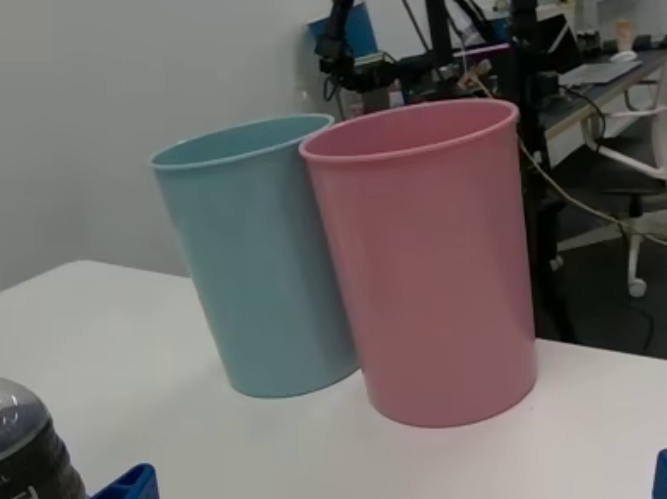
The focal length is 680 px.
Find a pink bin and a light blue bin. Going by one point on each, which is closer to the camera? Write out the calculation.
Pink bin: pixel (427, 244), depth ≈ 45.9 cm
Light blue bin: pixel (251, 234), depth ≈ 54.3 cm
Comparison: 45.9 < 54.3
Answer: pink bin
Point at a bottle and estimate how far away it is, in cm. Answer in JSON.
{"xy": [36, 477], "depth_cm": 39.0}
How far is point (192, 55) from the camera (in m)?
1.83
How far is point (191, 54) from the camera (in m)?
1.83
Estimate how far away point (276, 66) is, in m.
2.07
